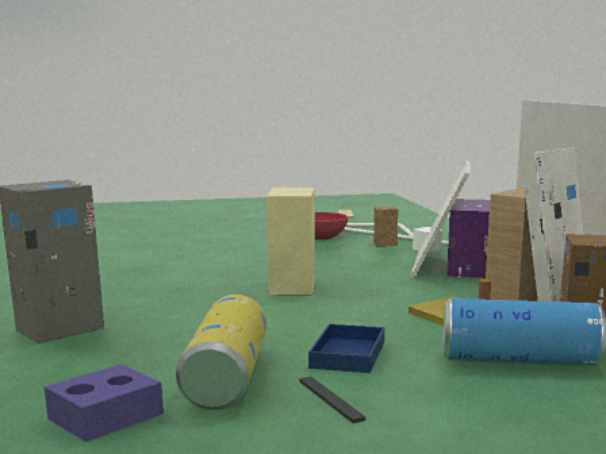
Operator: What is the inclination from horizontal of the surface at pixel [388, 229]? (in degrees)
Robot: 90
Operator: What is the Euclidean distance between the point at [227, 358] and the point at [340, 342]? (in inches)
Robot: 6.9
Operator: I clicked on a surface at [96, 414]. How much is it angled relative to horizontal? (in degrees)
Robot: 90
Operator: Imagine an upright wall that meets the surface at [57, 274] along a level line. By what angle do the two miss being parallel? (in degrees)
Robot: 0
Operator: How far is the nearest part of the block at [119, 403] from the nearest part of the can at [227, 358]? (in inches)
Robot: 0.4
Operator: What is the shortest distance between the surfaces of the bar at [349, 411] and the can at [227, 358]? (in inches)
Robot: 1.5
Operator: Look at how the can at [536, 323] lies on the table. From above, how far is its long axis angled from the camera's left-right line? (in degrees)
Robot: 9
